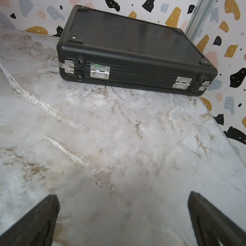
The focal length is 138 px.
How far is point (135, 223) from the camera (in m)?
0.14
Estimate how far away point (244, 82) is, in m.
0.29
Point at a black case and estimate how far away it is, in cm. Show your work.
Position in the image: (132, 40)
Endpoints: (59, 39), (216, 76)
Size in pixels = √((216 - 59)² + (76 - 39)²) = 161 px
True size ≈ 28.7 cm
Distance = focal length × true size / size in pixels = 138 × 28.7 / 161 = 24.6 cm
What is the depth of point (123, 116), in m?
0.23
